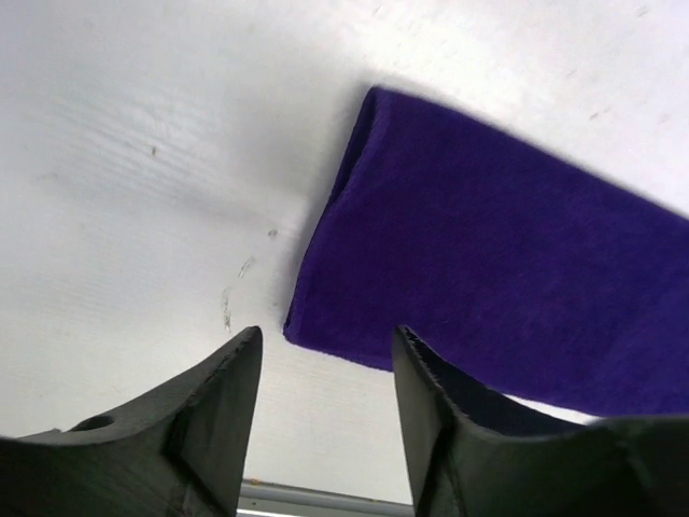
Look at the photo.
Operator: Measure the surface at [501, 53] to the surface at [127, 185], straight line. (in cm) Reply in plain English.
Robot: That's roughly 17.1 centimetres.
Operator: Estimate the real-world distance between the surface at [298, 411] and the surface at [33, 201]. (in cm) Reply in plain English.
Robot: Around 17.7 centimetres, point to point.
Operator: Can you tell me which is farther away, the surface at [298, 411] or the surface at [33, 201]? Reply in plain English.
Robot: It would be the surface at [298, 411].
